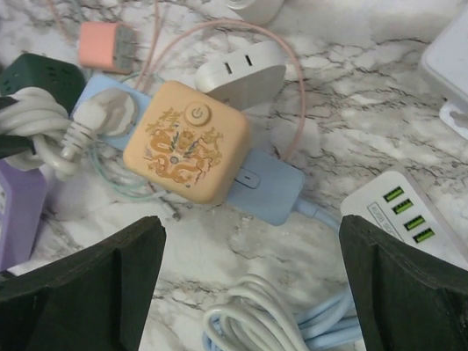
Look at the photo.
With the camera as the reference point, is the green socket block @ (57, 76) closer or farther than the beige cube adapter @ (188, 145)? -> Farther
Picture-wise, is the beige cube adapter @ (188, 145) up or down from the green socket block @ (57, 76)? -> Down
For the white adapter @ (247, 78) to reach the green socket block @ (57, 76), which depth direction relative to the camera is needed: farther or closer? -> Farther
Camera stays still; the light blue power strip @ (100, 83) moves. Right or left to be horizontally centred? -> Right
Relative position in the image: is the white adapter @ (247, 78) right or left of the light blue power strip? -> Right
